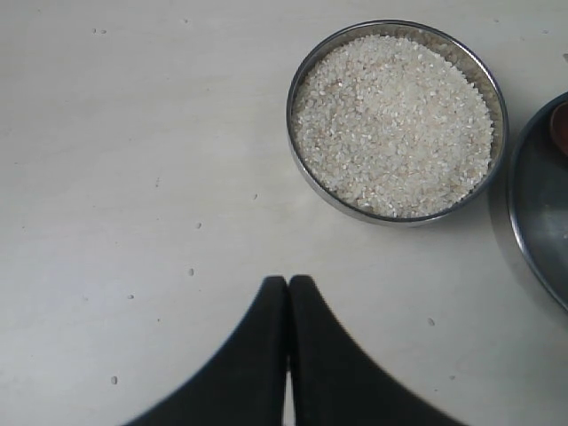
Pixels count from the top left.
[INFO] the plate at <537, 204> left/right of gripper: Right.
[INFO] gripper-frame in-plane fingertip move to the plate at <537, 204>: 18.2 cm right / 4.8 cm down.
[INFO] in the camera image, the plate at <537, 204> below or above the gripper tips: Above.
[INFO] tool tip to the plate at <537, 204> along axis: 19.5 cm.
